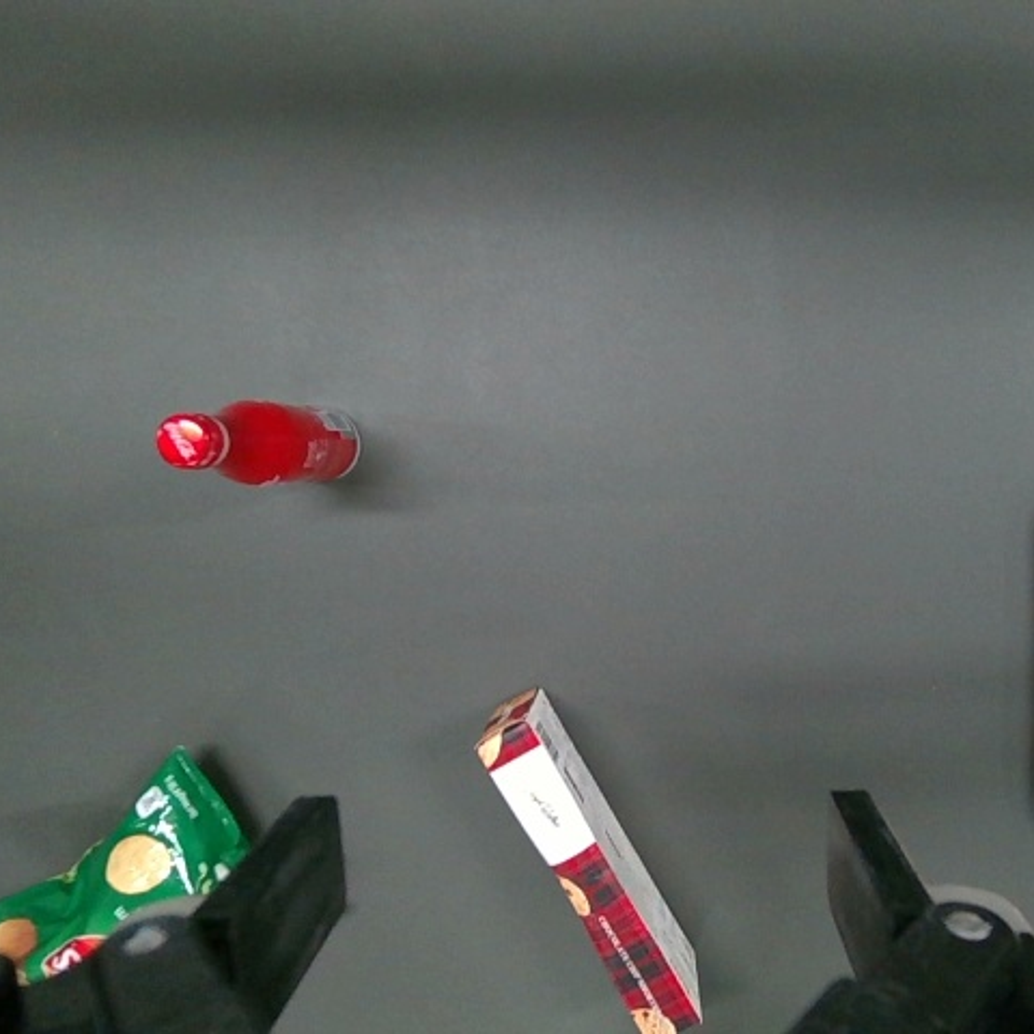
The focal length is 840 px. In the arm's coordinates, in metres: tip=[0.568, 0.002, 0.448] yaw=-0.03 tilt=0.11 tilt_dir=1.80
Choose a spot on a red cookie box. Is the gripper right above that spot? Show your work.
Red cookie box: at (587, 884)
Where the gripper would land: (637, 563)
Gap right in the image ≈ -0.033 m
Gap up in the image ≈ -0.201 m
Image right, in the arm's axes = (cos(yaw), sin(yaw)) = (cos(-0.03), sin(-0.03)) = (1.000, -0.030)
Image up, in the arm's axes = (-sin(yaw), cos(yaw)) = (0.030, 1.000)
Move = gap right · image right + gap up · image up = -0.033 · (1.000, -0.030) + (-0.201) · (0.030, 1.000) = (-0.039, -0.200) m
Goal = tip + move = (0.568, 0.002) + (-0.039, -0.200) = (0.529, -0.198) m
Distance to move = √((-0.039)² + (-0.200)²) = 0.204 m
Lined up (within 0.02 m)? 0.204 ≥ 0.02, so no
